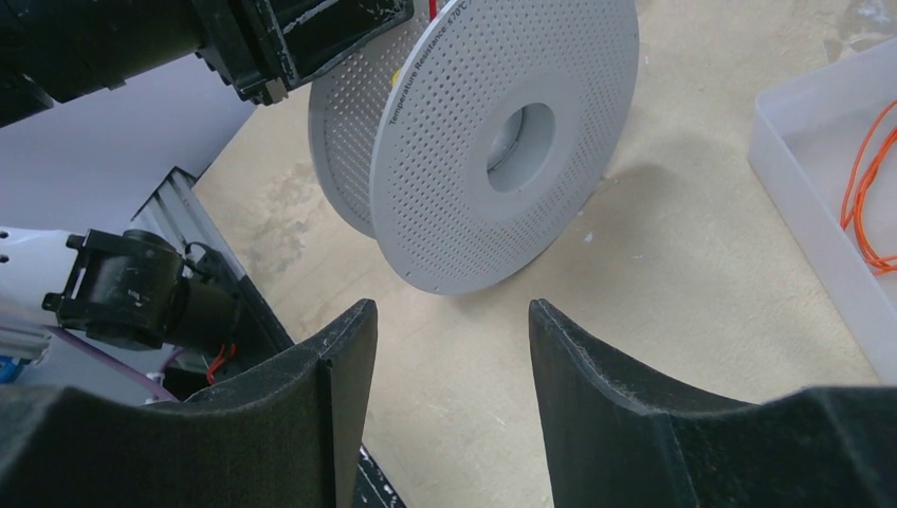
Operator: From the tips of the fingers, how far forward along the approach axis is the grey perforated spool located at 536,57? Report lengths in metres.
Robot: 0.129
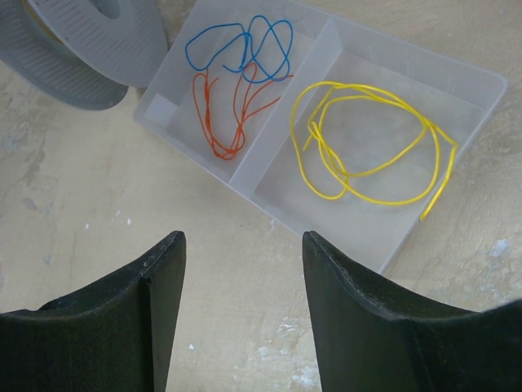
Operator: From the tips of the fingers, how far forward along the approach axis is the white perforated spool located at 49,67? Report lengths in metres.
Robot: 0.233
